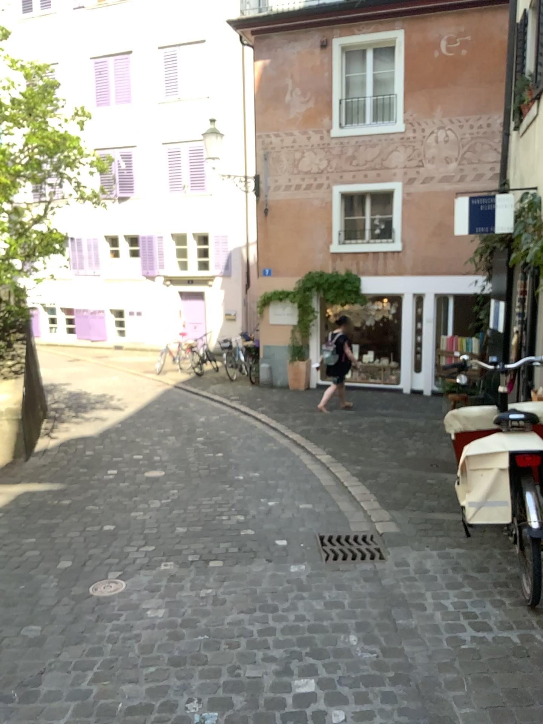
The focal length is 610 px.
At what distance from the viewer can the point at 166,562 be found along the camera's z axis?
357cm

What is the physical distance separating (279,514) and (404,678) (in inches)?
83.0

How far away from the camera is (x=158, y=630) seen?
2.80 meters

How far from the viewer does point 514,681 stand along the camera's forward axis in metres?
2.32

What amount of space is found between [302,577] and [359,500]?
145 cm

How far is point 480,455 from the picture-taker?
2785 mm

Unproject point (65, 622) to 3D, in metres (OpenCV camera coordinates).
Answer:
(-1.00, 1.26, 2.91)

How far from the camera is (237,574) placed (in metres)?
3.40

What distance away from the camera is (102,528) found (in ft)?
13.7

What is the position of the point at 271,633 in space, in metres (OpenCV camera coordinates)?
(-0.01, 1.24, 2.74)

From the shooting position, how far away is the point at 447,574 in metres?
3.29

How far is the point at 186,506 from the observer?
4625 millimetres

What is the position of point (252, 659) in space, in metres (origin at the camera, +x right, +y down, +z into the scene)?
(-0.09, 1.25, 2.54)

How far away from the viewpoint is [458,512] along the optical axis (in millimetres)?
4238

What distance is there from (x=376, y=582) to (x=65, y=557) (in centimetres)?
188
